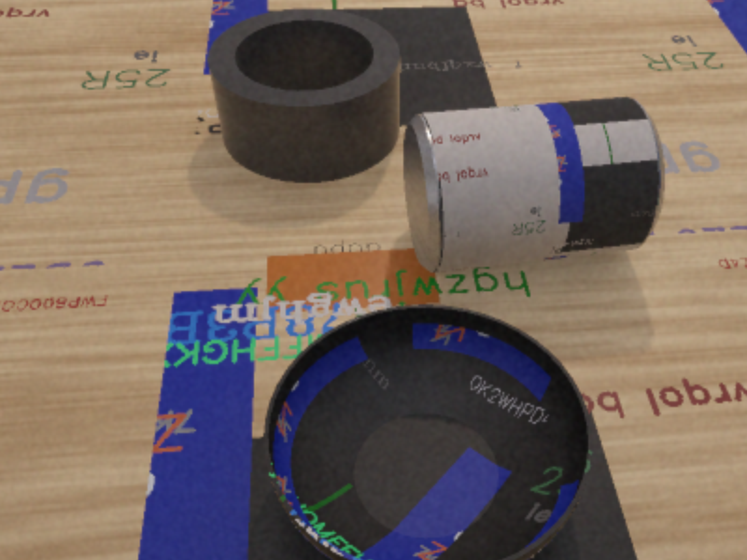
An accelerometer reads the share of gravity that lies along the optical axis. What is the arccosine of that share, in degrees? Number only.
45

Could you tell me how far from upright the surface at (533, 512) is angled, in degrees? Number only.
54

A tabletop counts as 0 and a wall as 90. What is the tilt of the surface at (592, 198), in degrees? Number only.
65

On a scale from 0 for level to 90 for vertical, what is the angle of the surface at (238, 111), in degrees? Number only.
90

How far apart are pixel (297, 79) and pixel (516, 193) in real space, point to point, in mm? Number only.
209

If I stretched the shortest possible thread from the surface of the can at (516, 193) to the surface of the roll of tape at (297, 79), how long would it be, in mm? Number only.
40

